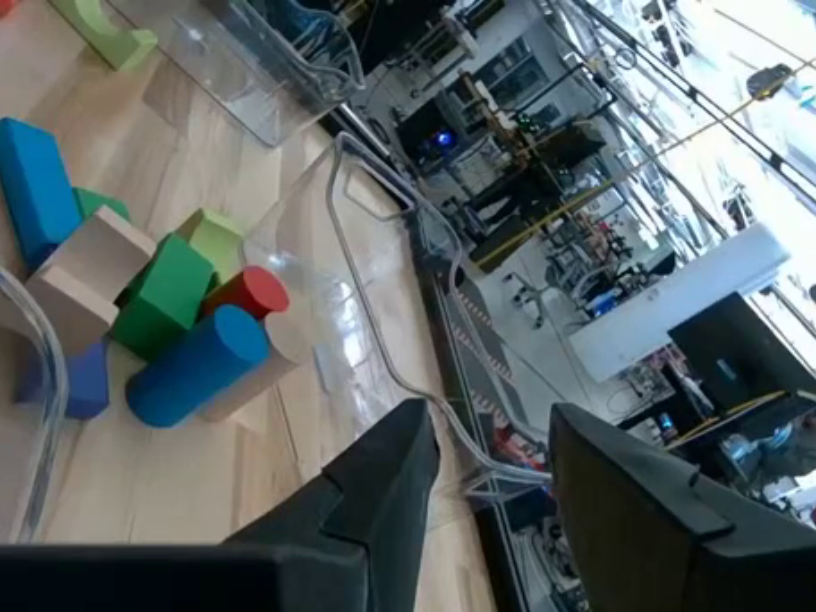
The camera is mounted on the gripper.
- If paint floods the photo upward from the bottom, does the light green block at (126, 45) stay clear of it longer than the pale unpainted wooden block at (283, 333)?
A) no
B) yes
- B
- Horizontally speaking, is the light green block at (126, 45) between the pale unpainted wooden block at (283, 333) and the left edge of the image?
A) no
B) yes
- B
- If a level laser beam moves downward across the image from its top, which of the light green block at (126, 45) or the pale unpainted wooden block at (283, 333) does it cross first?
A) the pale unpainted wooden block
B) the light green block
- B
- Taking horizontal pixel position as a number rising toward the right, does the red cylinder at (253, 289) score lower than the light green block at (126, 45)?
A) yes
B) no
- B
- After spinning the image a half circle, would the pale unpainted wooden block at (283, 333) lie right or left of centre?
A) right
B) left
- A
